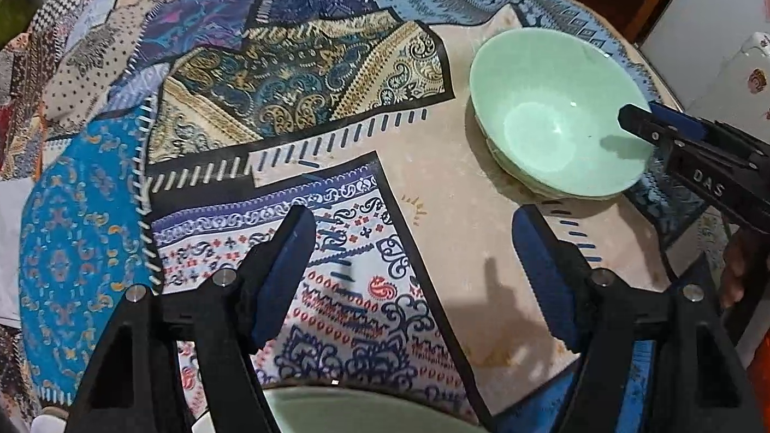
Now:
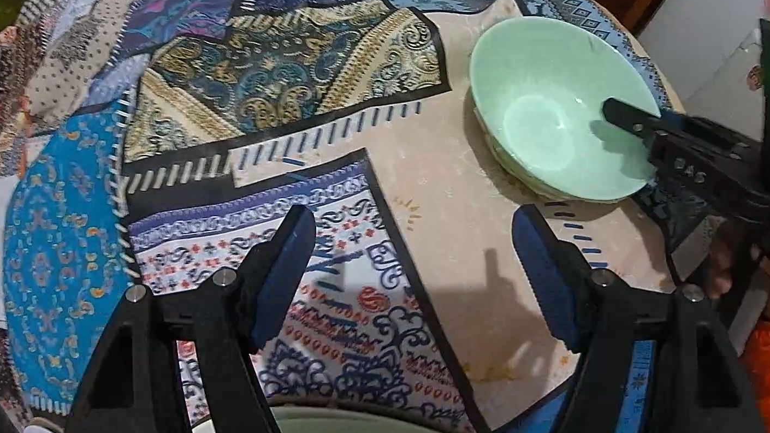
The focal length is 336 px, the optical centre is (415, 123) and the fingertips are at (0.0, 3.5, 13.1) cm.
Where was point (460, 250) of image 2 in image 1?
[462, 244]
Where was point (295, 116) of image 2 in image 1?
[310, 121]
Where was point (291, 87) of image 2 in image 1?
[306, 95]
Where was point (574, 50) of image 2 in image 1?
[571, 58]
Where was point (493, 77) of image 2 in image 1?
[494, 85]
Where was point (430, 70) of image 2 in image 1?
[435, 79]
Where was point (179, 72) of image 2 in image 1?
[200, 80]
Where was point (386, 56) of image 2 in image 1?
[394, 66]
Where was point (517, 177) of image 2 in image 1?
[516, 177]
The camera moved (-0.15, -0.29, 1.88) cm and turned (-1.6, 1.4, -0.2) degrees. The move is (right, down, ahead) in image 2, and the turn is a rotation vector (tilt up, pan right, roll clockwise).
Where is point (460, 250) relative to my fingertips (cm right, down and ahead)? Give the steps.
Match in image 1: (462, 244)
Lens distortion: small
Without the rotation = (462, 244) rotated by (1.6, -1.4, 0.2) degrees = (453, 233)
Shift in y = 233 - 250 = -17 px
Pixels from centre = 233 - 123 = 110 px
Depth = (focal length * move down - pixels from centre * move ahead) / shift = (336 * (-0.29) - 110 * 1.88) / (-17) = (-97.44 - 206.8) / (-17) = -304.24 / (-17) = 17.9 cm
Right of the camera ≈ 2.5 cm
Down from the camera ≈ 7.1 cm
Offset = (right, down, depth) - fingertips = (2.5, 7.1, 17.9) - (0.0, 3.5, 13.1) = (2.5, 3.6, 4.8) cm
If I closed now, would that point be between the fingertips? no
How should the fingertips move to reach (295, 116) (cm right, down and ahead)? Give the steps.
Match in image 1: (310, 121)
Lens distortion: small
Without the rotation = (310, 121) rotated by (1.6, -1.4, 0.2) degrees = (301, 111)
Shift in x = 301 - 295 = 6 px, too small to triangulate
Depth ≈ 20.7 cm
Right of the camera ≈ -7.8 cm
Down from the camera ≈ -0.5 cm
Offset = (right, down, depth) - fingertips = (-7.8, -0.5, 20.7) - (0.0, 3.5, 13.1) = (-7.8, -4.0, 7.6) cm
If I closed now, would that point be between the fingertips? no
